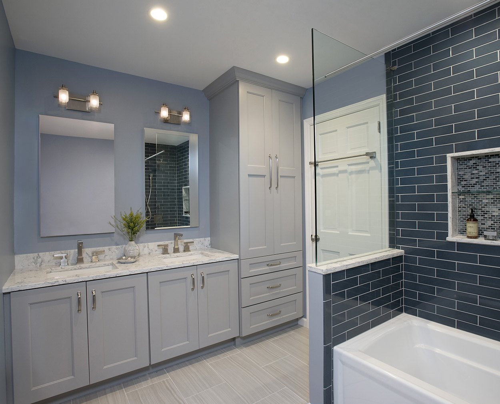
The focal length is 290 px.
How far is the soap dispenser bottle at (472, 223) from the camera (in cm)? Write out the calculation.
Opposite edges: (471, 207), (472, 238)
True size ≈ 21.1 cm
Apparent size = √((472 - 471)² + (238 - 207)²) = 31 px
Distance from the camera = focal length · true size / apparent size = 290 · 21.1 / 31 = 197.4 cm
